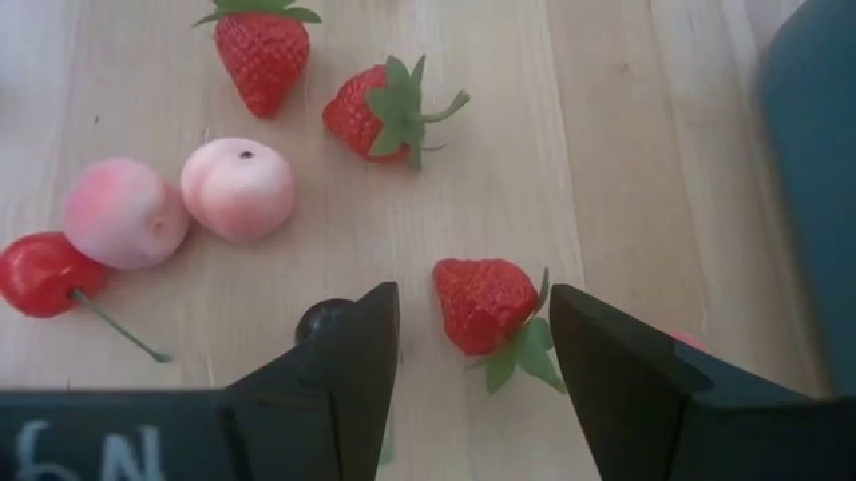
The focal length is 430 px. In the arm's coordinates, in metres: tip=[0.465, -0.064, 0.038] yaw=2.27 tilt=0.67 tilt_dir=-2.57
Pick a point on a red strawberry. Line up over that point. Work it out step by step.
Red strawberry: pixel (487, 303)
Going straight down, the gripper lands at: (453, 320)
Gap right in the image ≈ 0.010 m
Gap up in the image ≈ 0.004 m
Image right, in the arm's axes = (cos(yaw), sin(yaw)) = (cos(2.27), sin(2.27)) = (-0.644, 0.765)
Image up, in the arm's axes = (-sin(yaw), cos(yaw)) = (-0.765, -0.644)
Move = gap right × image right + gap up × image up = 0.010 × (-0.644, 0.765) + 0.004 × (-0.765, -0.644) = (-0.010, 0.005) m
Target = tip + move = (0.465, -0.064) + (-0.010, 0.005) = (0.455, -0.059) m
Distance to move = √((-0.010)² + 0.005²) = 0.011 m
Lined up to begin with (within 0.02 m)? 0.011 < 0.02, so yes
